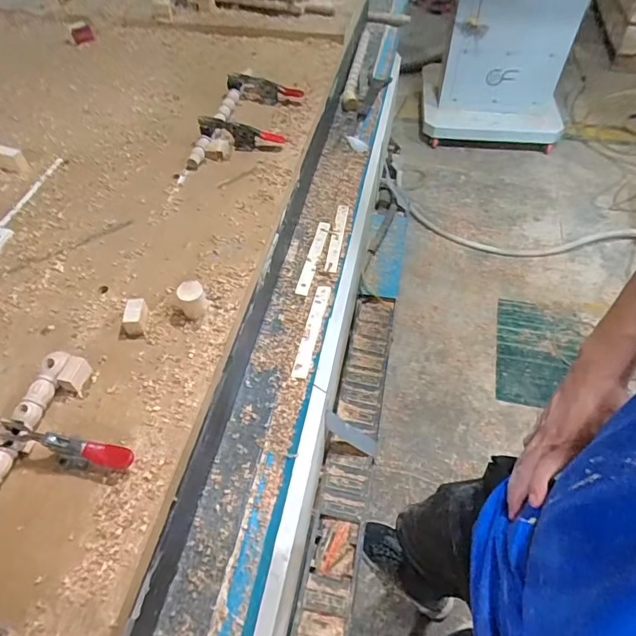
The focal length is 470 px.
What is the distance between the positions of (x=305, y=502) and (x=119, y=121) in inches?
37.66

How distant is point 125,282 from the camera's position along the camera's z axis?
0.747 m

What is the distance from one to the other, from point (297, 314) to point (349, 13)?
56.19 inches

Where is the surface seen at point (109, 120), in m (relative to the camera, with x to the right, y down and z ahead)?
(-0.482, -0.456, 1.091)

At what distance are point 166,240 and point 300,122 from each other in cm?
47.7

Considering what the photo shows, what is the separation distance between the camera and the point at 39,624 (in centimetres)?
46.2

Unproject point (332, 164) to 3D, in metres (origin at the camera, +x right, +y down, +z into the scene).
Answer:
(0.038, -0.396, 1.220)

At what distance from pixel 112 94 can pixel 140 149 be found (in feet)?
0.947

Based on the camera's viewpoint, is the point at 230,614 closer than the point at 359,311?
Yes

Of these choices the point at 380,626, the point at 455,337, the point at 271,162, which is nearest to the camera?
the point at 271,162

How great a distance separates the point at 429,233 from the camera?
2257 millimetres

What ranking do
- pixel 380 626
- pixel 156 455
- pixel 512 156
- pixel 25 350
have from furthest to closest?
pixel 512 156 > pixel 380 626 > pixel 25 350 > pixel 156 455

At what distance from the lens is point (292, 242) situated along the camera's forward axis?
1.014 metres

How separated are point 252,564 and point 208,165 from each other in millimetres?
728

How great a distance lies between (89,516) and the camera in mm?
524

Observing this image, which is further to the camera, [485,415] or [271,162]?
[485,415]

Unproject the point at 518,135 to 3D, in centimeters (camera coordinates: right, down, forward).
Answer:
(110.4, -100.2, 259.3)

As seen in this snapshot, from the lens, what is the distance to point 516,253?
6.830ft

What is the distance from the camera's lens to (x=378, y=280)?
1792 millimetres

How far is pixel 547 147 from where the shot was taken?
249.4 cm

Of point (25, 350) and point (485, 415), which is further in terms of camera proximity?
point (485, 415)

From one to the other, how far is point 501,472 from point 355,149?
0.934 meters

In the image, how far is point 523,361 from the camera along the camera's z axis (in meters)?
1.741
